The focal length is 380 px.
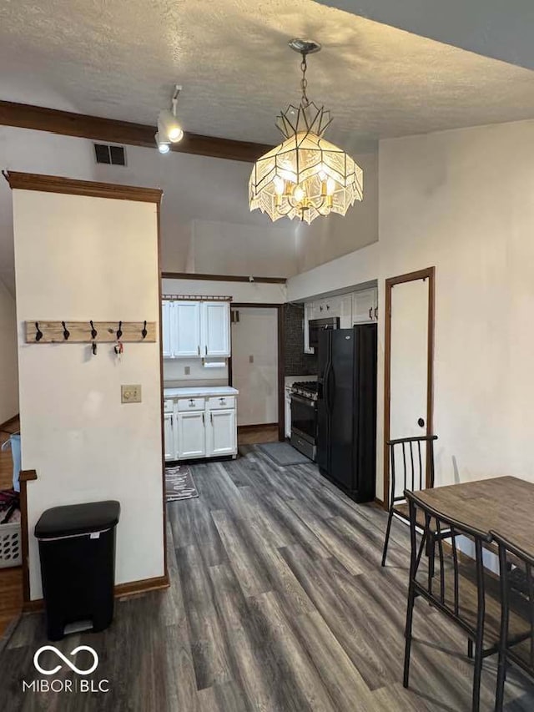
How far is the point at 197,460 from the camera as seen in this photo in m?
4.85

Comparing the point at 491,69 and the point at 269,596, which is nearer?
the point at 491,69

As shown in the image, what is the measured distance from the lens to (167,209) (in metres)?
5.41

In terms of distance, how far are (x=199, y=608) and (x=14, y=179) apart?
2672 mm

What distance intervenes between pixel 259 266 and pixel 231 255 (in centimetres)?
46

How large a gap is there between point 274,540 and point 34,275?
8.21 feet

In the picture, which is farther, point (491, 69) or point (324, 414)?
point (324, 414)

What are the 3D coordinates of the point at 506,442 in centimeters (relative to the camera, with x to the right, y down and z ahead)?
(149, 54, 237)

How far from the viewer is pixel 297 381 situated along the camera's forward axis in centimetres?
595

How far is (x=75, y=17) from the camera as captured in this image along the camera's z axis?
67.8 inches

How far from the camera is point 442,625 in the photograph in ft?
6.96

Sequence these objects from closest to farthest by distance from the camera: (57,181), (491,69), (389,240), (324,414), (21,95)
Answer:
(491,69)
(57,181)
(21,95)
(389,240)
(324,414)

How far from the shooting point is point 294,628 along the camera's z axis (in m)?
2.10

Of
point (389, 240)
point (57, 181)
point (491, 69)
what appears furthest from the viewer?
point (389, 240)

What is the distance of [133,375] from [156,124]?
6.54 ft

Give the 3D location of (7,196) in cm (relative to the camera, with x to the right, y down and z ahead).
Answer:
(-300, -184, 439)

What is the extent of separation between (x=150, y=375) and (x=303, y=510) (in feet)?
6.59

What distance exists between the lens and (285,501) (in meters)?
3.71

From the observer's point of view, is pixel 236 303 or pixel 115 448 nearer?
pixel 115 448

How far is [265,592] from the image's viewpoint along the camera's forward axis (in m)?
2.40

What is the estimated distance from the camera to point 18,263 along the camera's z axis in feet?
7.07

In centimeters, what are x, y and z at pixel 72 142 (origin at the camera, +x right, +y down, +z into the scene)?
(-189, -207, 369)

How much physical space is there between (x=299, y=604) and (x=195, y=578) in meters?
0.72
